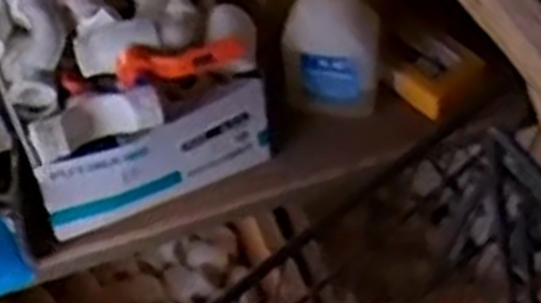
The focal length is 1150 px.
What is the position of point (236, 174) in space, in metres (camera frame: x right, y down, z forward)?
(-0.029, 0.020, 1.005)

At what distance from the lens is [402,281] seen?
132.4cm

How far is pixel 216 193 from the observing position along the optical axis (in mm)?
1002

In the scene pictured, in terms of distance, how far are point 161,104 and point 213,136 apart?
0.227 ft

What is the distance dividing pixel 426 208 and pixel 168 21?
55.3cm

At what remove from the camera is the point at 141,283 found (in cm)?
135.0

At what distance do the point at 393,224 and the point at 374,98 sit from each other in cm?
31.7

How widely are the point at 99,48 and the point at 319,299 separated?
1.287ft

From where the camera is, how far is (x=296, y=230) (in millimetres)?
1228

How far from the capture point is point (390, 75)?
1.035m

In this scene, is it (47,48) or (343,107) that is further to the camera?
(343,107)

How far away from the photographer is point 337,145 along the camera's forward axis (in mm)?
1064

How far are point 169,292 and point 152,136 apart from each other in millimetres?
466

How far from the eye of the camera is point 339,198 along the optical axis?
1199mm

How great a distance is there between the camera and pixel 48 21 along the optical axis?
95.1cm

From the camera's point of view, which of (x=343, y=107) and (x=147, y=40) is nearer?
(x=147, y=40)

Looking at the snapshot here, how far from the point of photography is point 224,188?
3.291 ft

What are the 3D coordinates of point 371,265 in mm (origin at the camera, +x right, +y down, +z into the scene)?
(117, 132, 1332)

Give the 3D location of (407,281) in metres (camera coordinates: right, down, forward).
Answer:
(0.158, 0.150, 1.322)

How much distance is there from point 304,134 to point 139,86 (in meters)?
0.214
